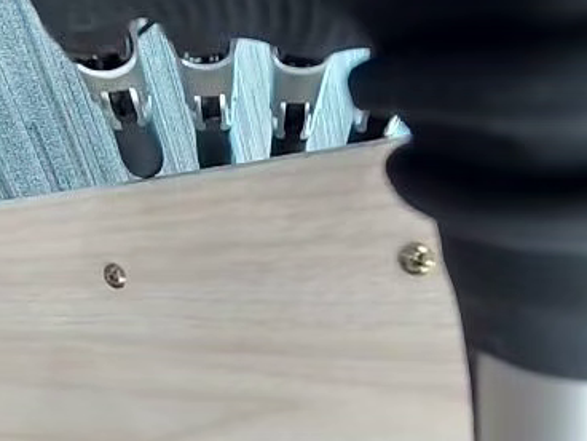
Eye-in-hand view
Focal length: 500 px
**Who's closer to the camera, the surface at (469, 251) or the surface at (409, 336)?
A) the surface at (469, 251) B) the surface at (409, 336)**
A

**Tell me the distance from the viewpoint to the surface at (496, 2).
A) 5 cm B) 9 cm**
A

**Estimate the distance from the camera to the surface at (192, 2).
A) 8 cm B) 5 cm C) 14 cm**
A

